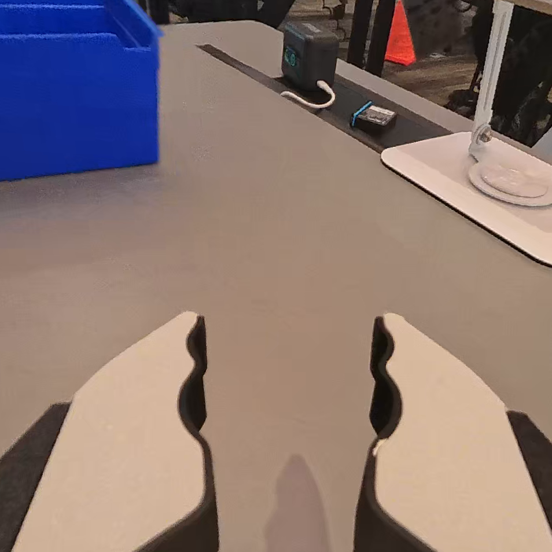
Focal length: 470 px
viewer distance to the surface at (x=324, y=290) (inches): 12.6
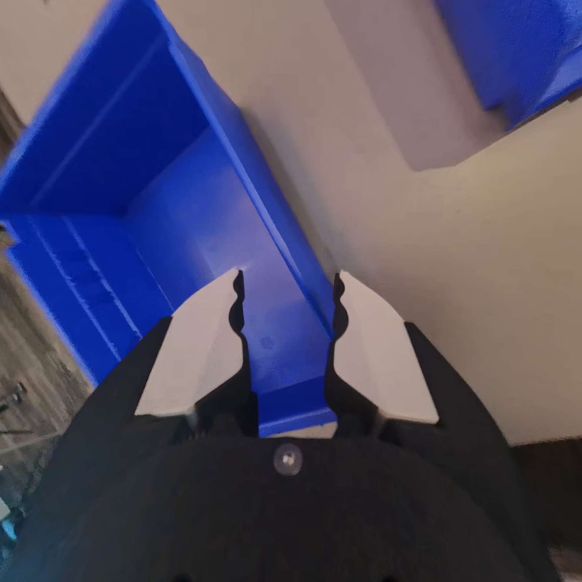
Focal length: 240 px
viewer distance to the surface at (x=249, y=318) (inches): 10.4
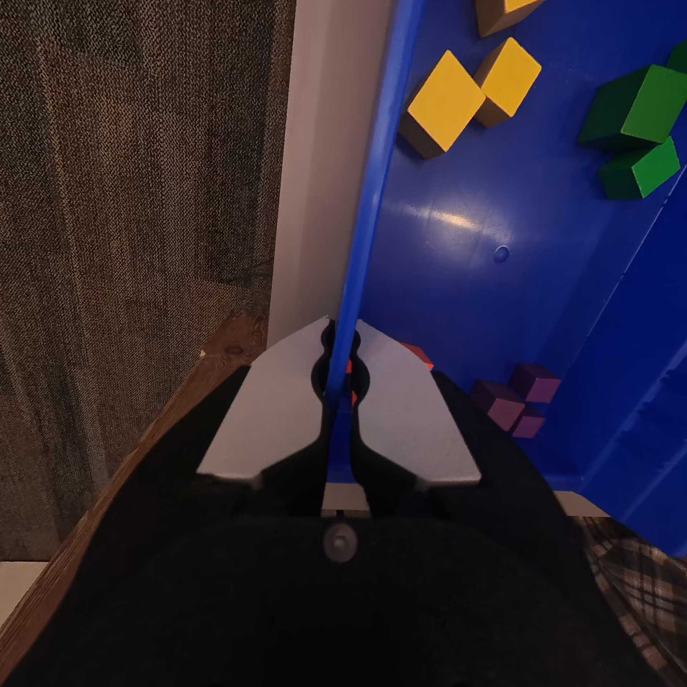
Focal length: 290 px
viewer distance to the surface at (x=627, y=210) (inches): 6.9
